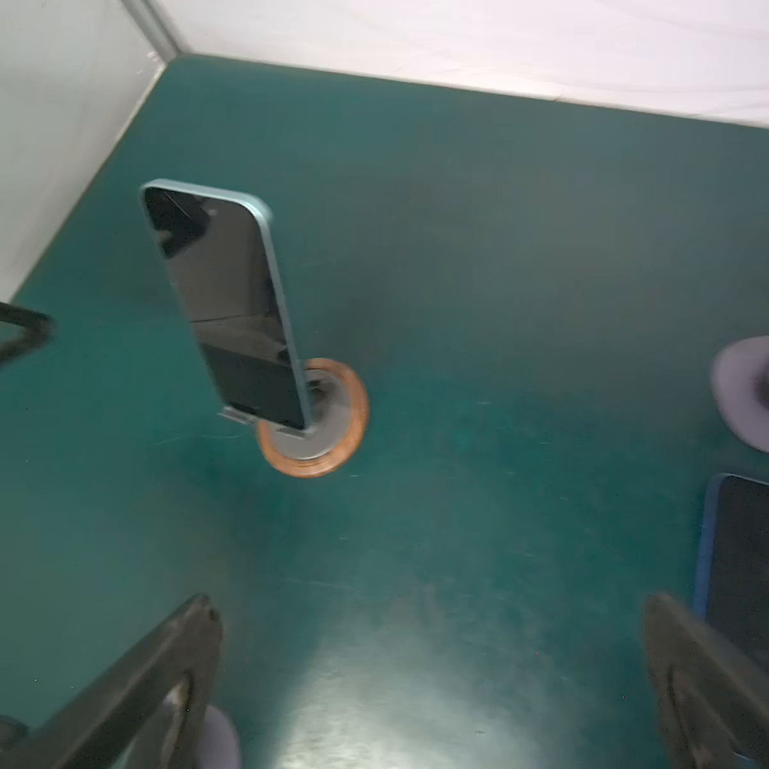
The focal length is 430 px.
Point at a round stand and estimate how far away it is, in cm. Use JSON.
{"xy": [309, 452], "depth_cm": 34.2}
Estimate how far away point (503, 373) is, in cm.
34.9
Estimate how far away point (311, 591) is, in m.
0.315
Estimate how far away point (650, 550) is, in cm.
29.0
